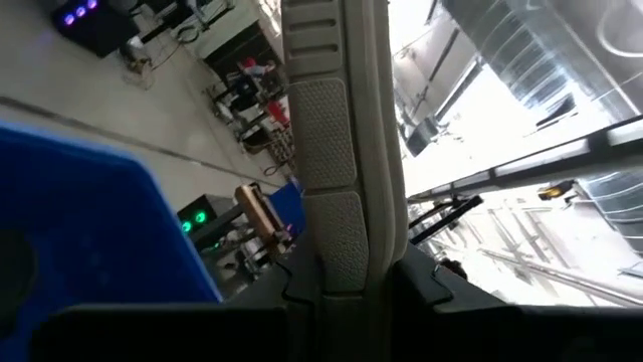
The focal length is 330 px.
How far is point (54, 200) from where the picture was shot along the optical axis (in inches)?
18.28

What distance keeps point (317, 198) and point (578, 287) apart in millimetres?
4171

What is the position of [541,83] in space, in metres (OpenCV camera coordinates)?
(1.399, -0.642, 2.073)

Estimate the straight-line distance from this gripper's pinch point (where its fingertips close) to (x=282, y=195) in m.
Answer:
2.064

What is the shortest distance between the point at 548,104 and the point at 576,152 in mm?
631

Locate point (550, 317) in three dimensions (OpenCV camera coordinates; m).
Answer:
(0.025, 0.014, 0.035)

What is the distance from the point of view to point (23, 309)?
439mm

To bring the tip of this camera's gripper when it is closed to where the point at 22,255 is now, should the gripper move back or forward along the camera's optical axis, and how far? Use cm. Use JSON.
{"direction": "forward", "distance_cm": 23.9}

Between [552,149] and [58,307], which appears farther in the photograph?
[552,149]

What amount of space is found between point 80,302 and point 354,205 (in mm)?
607

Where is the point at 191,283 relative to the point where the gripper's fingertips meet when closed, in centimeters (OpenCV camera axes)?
(-20.9, 13.0, 37.8)

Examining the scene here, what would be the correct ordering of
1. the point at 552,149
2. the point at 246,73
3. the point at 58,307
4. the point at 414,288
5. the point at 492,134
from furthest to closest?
the point at 246,73
the point at 492,134
the point at 552,149
the point at 58,307
the point at 414,288

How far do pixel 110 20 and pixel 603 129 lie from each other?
3651 millimetres

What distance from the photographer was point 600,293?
9.698ft

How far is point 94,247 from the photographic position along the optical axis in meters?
0.512

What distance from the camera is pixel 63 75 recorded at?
2.418 meters

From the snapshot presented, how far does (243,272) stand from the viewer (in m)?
2.861

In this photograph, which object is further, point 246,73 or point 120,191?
point 246,73

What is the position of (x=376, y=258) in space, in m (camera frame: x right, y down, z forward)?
(0.012, 0.017, 0.075)

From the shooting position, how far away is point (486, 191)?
283.2 cm

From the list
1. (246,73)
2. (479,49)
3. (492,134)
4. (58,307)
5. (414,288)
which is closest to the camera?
(414,288)

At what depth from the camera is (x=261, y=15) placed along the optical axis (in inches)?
205.82

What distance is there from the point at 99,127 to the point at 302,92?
9.622ft

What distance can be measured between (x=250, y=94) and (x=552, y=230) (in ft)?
15.401

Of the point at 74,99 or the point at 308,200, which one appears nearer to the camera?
the point at 308,200

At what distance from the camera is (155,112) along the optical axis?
345.9 centimetres

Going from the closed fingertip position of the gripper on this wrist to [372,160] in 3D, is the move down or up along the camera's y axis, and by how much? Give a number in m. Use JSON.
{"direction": "up", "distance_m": 0.024}
